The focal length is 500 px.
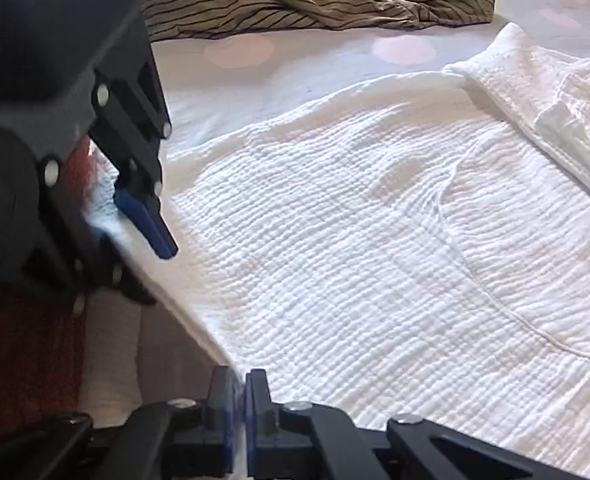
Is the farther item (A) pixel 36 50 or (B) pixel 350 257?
(B) pixel 350 257

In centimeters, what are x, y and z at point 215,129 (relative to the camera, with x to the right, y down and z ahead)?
(-6.3, -8.9, 40.0)

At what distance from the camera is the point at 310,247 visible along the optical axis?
0.32m

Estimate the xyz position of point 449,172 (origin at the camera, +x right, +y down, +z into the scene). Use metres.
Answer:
(0.116, -0.051, 0.367)

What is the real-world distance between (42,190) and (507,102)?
39.6 centimetres

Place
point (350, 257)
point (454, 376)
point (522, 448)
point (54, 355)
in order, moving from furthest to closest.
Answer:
point (350, 257) → point (454, 376) → point (522, 448) → point (54, 355)

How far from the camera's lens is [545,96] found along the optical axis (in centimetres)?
45.3

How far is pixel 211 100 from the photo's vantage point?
0.43 meters

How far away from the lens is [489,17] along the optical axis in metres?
0.59

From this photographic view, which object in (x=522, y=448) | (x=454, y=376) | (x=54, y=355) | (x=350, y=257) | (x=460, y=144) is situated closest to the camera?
(x=54, y=355)

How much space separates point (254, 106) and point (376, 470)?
0.39 metres

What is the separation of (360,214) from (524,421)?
17.0 cm

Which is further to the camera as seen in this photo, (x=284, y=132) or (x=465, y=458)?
(x=284, y=132)

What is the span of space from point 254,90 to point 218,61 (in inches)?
2.65

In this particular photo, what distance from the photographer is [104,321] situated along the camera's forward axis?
26.2 centimetres

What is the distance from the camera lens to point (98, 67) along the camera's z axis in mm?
184

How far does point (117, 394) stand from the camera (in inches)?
9.26

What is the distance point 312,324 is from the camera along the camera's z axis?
28.3 cm

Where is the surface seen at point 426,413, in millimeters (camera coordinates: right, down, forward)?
(69, 87, 243)

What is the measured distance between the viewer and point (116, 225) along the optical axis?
0.22m

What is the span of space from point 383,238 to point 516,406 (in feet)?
0.44

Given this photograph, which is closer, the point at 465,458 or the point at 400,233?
the point at 465,458

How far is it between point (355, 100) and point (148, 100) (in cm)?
23.8
